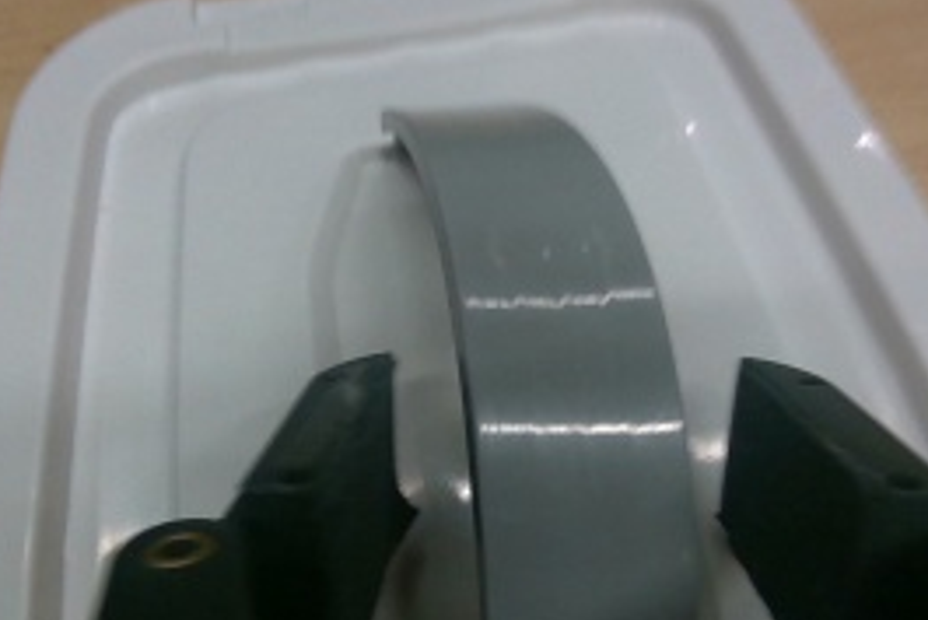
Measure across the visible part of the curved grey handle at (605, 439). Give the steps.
True size ~ 2.1 cm
Edges: (473, 458), (684, 428)
Size in the image = sqrt((684 - 473)**2 + (458 - 428)**2) = 213 px
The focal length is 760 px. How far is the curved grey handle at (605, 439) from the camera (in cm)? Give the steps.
Distance = focal length * true size / size in the image = 760 * 2.1 / 213 = 7.5 cm
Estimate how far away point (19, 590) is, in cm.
11.5
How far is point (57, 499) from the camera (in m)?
0.125
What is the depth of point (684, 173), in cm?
15.4
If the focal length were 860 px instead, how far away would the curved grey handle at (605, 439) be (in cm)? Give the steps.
Distance = focal length * true size / size in the image = 860 * 2.1 / 213 = 8.5 cm
